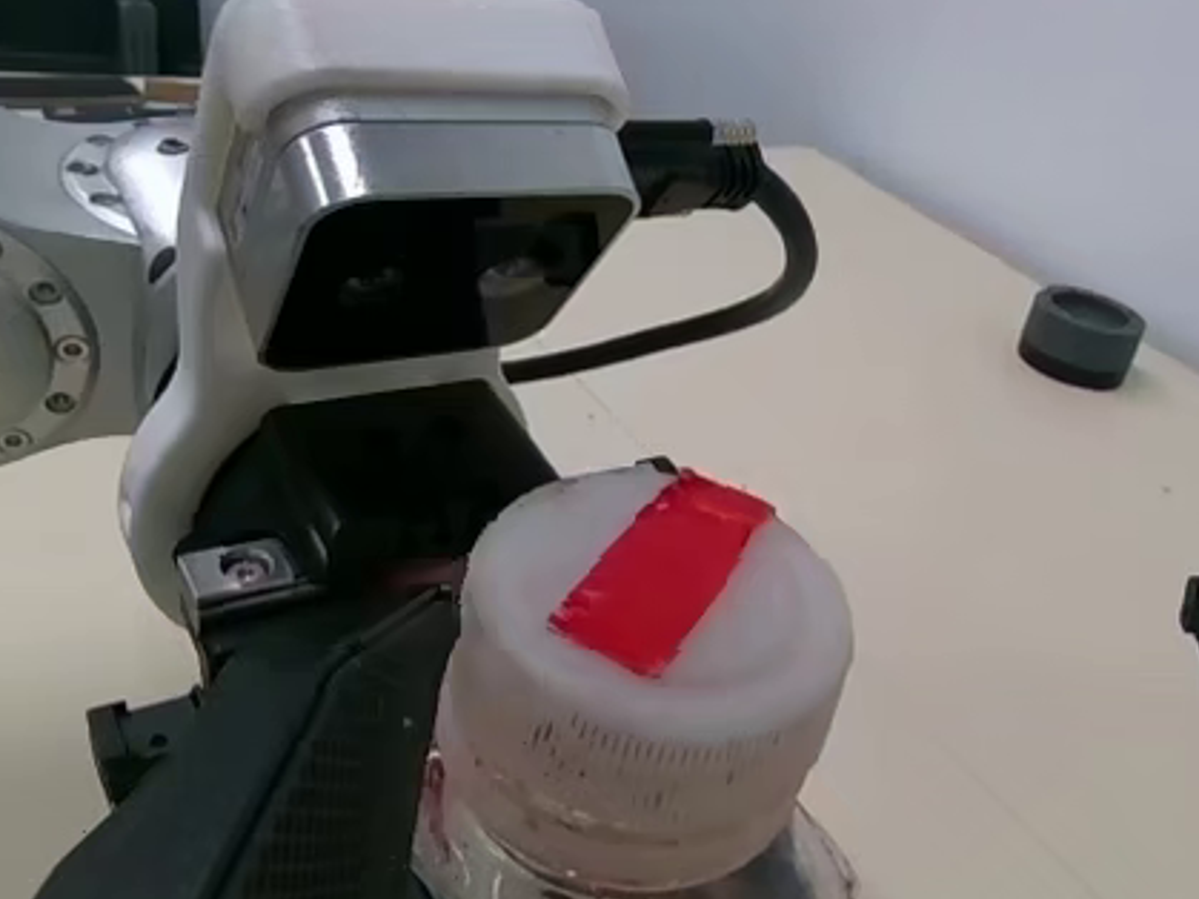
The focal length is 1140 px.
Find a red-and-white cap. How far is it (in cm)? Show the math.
Position in the image: (651, 611)
Edge pixels: (580, 876), (700, 479)
Size in the image = √((700 - 580)² + (876 - 479)²) = 415 px
Real size ≈ 4.8 cm
Distance = focal length · real size / size in the image = 1140 · 4.8 / 415 = 13.2 cm
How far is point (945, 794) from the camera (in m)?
0.338
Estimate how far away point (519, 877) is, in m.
0.124
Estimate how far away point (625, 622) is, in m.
0.119
